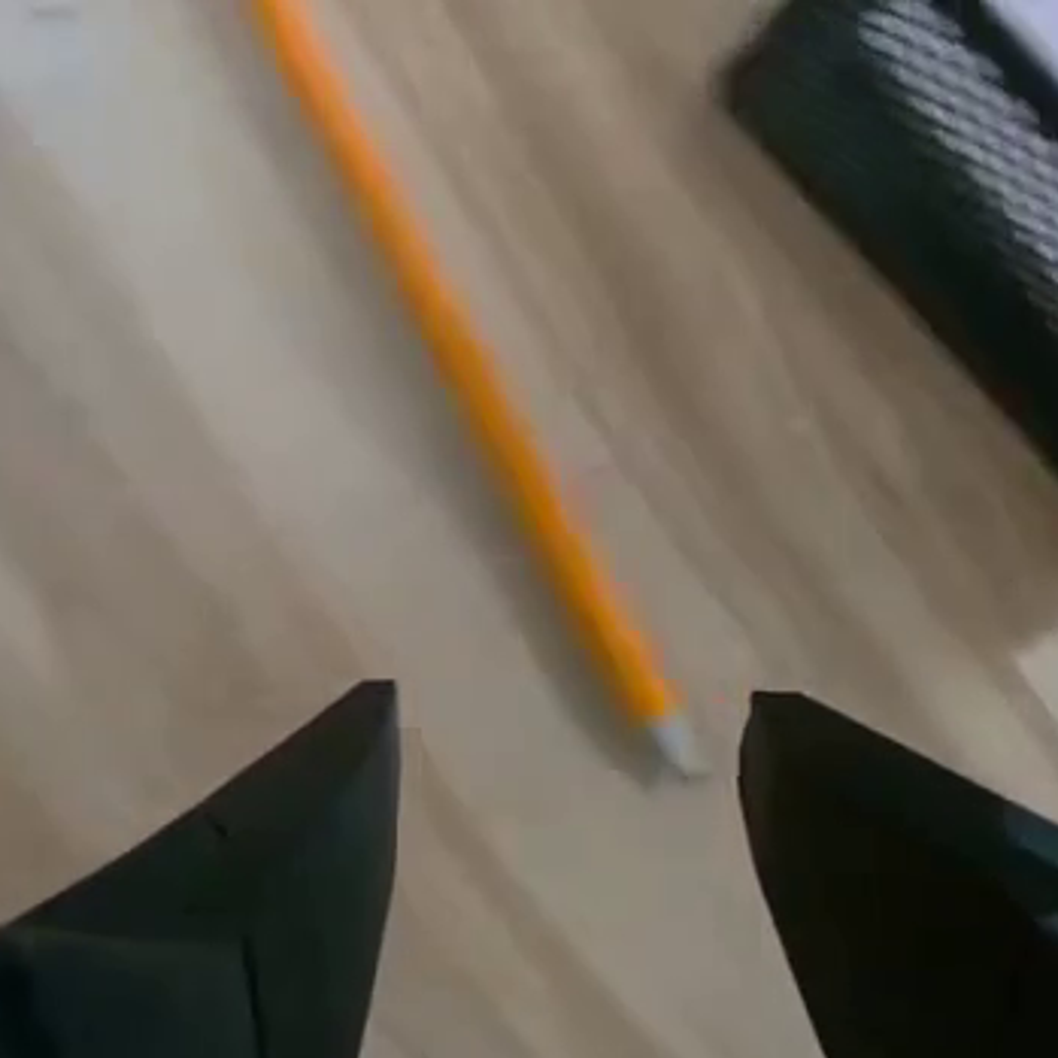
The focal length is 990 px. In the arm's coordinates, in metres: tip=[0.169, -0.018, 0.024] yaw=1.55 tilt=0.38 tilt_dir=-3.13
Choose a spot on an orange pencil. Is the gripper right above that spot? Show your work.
Orange pencil: at (459, 350)
Going straight down, the gripper lands at: (564, 687)
Error right in the image ~ -0.015 m
Error up in the image ~ 0.049 m
Image right, in the arm's axes = (cos(yaw), sin(yaw)) = (cos(1.55), sin(1.55)) = (0.021, 1.000)
Image up, in the arm's axes = (-sin(yaw), cos(yaw)) = (-1.000, 0.021)
Move = error right * image right + error up * image up = -0.015 * (0.021, 1.000) + 0.049 * (-1.000, 0.021) = (-0.049, -0.014) m
New position = tip + move = (0.169, -0.018) + (-0.049, -0.014) = (0.120, -0.032) m
Distance to move = sqrt((-0.049)**2 + (-0.014)**2) = 0.051 m
Lined up (within 0.02 m)? 0.051 >= 0.02, so no
